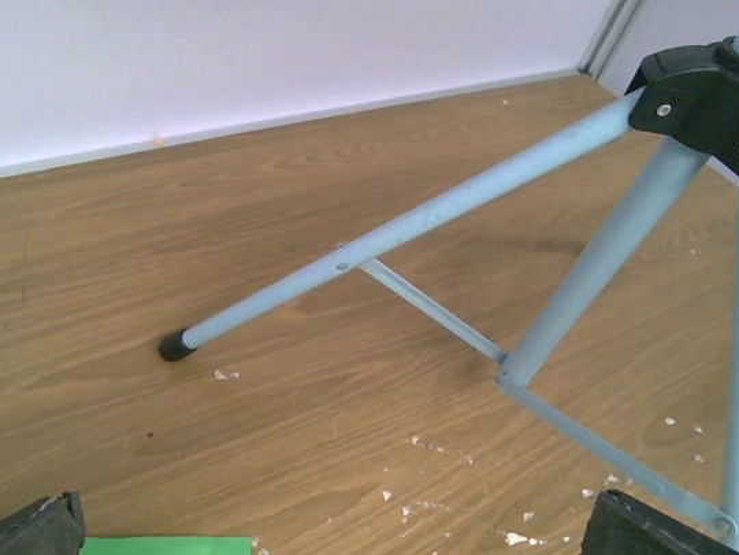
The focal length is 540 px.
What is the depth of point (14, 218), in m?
0.430
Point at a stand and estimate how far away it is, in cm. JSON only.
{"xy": [694, 95], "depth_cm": 18.8}
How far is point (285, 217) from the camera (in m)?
0.476
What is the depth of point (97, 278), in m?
0.407
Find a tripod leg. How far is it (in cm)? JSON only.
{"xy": [673, 165], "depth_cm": 21.9}
